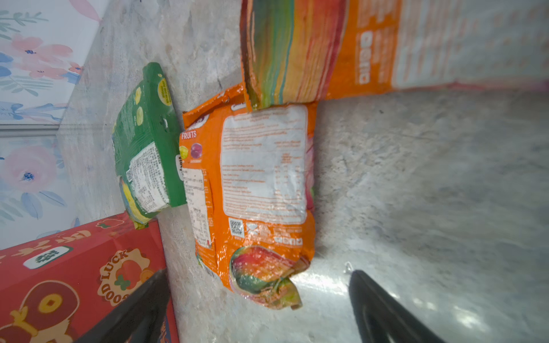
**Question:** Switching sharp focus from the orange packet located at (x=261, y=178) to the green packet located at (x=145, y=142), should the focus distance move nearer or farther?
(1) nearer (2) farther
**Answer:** 2

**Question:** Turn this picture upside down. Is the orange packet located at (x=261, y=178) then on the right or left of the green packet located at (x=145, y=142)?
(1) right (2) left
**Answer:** 2

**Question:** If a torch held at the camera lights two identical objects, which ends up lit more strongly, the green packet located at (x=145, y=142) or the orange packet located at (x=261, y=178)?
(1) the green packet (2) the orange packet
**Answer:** 2

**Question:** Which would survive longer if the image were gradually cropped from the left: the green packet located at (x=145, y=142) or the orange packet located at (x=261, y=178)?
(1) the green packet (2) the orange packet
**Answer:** 2

